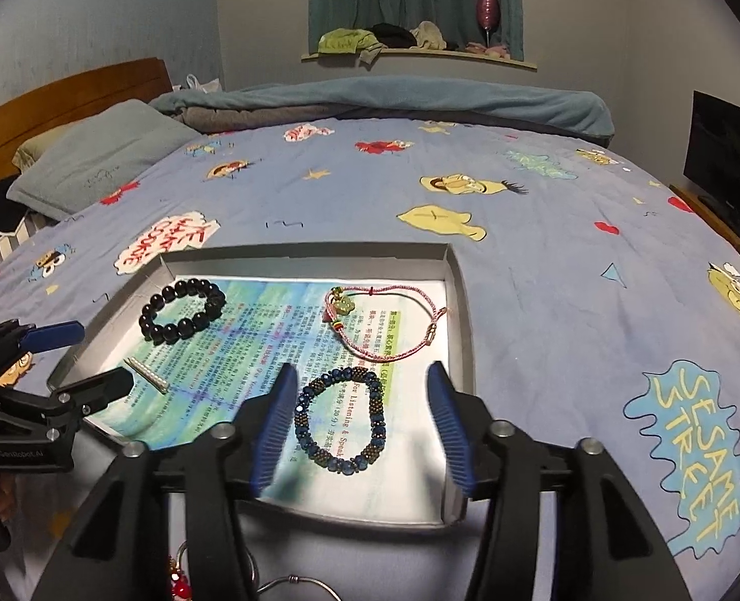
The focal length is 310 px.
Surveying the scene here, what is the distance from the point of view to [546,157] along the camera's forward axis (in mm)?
555

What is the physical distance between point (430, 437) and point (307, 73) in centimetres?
233.9

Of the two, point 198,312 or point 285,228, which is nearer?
point 198,312

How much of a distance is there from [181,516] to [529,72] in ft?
8.040

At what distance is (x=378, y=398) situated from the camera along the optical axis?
17.2 centimetres

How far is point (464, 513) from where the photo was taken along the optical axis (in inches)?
3.56

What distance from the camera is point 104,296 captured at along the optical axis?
271 mm

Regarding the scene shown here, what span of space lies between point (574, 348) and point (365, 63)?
220.5 cm

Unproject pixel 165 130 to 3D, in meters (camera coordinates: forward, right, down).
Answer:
(0.843, -0.750, -0.623)

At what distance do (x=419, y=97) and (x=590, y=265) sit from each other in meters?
0.888

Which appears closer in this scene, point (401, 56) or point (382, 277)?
point (382, 277)

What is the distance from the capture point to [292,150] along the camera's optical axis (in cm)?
64.7

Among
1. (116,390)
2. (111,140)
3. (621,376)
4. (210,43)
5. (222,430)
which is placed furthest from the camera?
(210,43)

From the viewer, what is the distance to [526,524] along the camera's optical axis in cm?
4.4

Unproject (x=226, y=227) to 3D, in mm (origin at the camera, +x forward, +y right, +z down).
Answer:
(368, -186, -95)

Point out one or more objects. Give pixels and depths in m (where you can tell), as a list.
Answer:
- pink cord bracelet (389,325)
- Sesame Street bedspread (515,205): 0.367 m
- black bead bracelet (182,309)
- shallow grey tray (457,286): 0.199 m
- pearl hairpin (145,370): 0.189 m
- blue bead bracelet (341,418)

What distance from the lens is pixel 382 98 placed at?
0.890 metres

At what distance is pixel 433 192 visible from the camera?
1.325 feet
